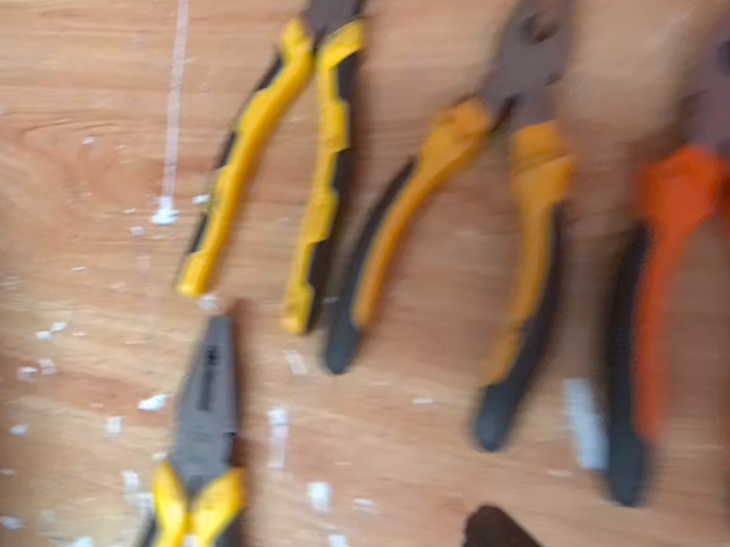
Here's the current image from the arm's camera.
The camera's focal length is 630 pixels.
Is pixel (133, 152) out past 50 cm from the camera? Write 1 for yes and 0 for no.
0
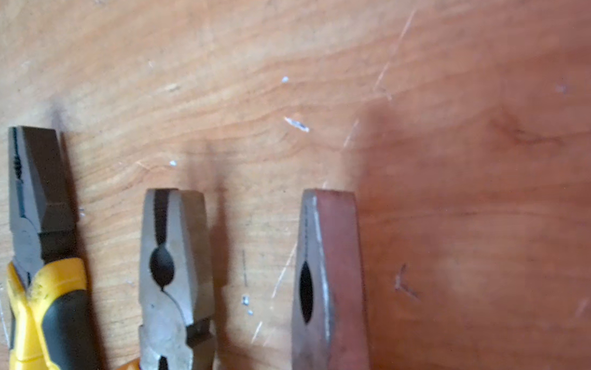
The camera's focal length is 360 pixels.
Is pixel (419, 196) out past 6.6 cm from the camera? Write 1 for yes and 0 for no.
1
